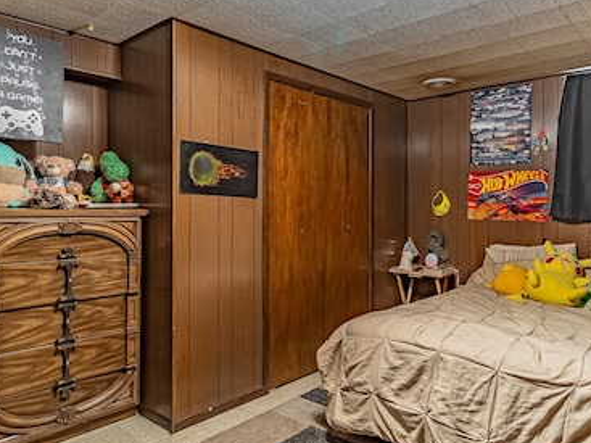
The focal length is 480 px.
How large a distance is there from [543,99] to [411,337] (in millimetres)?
2477

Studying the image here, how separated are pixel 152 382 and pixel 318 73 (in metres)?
2.37

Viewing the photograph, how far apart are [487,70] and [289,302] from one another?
2.18 meters

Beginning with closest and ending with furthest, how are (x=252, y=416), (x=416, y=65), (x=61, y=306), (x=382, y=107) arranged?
(x=61, y=306) < (x=252, y=416) < (x=416, y=65) < (x=382, y=107)

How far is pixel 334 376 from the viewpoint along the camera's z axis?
8.13ft

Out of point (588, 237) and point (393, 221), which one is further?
point (393, 221)

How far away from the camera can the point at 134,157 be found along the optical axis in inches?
111

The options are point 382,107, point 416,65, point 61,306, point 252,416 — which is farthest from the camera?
point 382,107

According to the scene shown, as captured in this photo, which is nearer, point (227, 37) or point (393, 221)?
point (227, 37)

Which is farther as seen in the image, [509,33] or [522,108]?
[522,108]

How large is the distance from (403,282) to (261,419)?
1982mm

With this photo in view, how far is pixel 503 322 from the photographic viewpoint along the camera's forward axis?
2.29 metres

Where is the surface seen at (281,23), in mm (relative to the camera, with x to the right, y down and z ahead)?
(-84, -1077, 2627)

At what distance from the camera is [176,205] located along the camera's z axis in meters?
2.60

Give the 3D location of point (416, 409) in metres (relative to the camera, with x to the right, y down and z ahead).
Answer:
(0.53, 0.83, 2.12)

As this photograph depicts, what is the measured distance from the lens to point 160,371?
266 centimetres

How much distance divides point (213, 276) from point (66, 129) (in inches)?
48.5

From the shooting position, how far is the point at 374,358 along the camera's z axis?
228 centimetres

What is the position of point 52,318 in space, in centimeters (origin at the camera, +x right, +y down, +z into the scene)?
(-122, 49, 234)

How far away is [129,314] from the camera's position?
2.68 metres

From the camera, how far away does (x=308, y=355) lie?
352 centimetres

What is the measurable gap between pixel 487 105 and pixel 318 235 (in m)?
1.80

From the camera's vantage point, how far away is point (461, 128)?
13.6 feet
